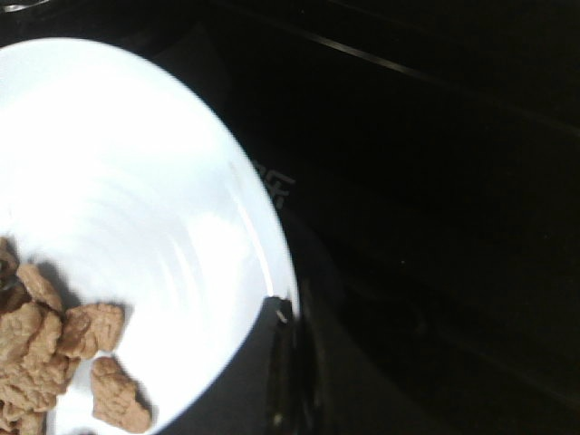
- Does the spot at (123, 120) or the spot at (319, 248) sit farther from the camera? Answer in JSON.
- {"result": "spot at (319, 248)"}
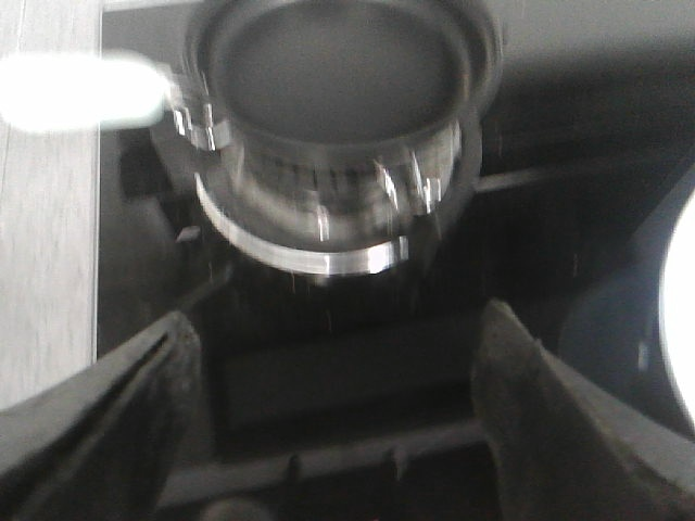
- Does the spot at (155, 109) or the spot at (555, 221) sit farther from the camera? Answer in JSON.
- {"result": "spot at (555, 221)"}
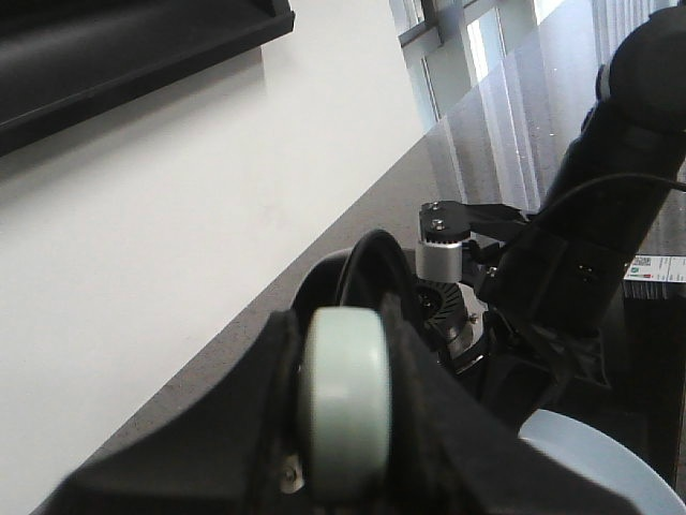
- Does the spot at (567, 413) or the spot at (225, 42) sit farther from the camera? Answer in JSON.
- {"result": "spot at (225, 42)"}
